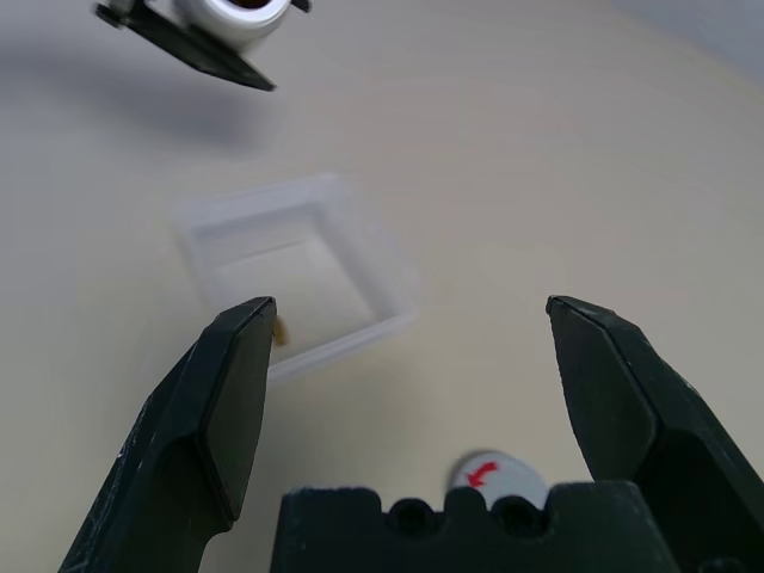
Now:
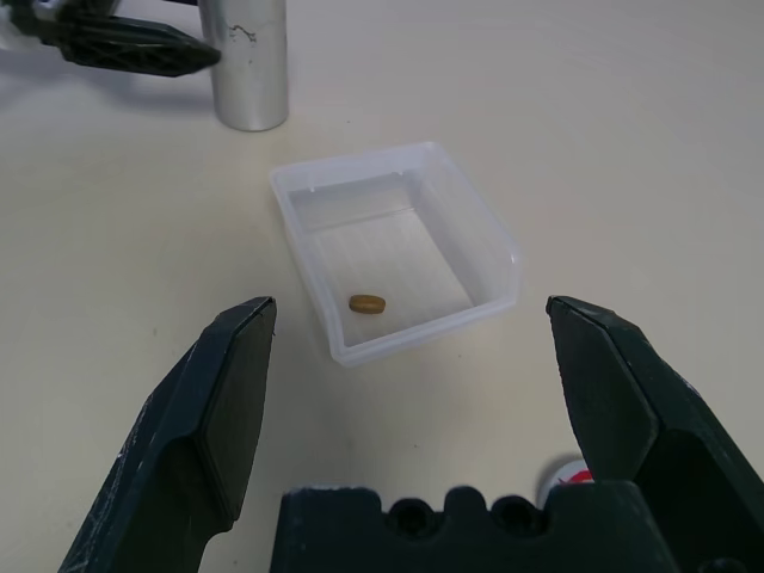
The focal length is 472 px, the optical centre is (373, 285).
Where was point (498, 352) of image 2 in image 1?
[405, 363]
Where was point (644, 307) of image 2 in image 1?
[531, 311]
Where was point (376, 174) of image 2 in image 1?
[281, 206]
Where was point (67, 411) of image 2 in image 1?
out of view
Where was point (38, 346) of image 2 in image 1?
out of view
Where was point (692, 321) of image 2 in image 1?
hidden
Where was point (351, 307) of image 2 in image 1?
hidden
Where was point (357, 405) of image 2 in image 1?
[274, 425]
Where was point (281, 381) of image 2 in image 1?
hidden
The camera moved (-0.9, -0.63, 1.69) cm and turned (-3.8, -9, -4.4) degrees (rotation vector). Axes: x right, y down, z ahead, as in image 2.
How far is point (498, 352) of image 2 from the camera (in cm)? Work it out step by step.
In image 1: (405, 363)
Lens distortion: small
Corrected for the turn = (405, 363) rotated by (3.8, 9, 4.4) degrees = (475, 338)
Parallax in x = 475 − 498 = -23 px
Pixels from centre = 475 − 373 = 102 px
Depth = (focal length × move right − pixels from centre × move ahead) / parallax = (472 × (-0.9) − 102 × 1.69) / (-23) = (-424.8 − 172.38) / (-23) = -597.18 / (-23) = 26.0 cm
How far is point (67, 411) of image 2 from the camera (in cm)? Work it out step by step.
In image 1: out of view, so can't triangulate
Depth ≈ 20.8 cm
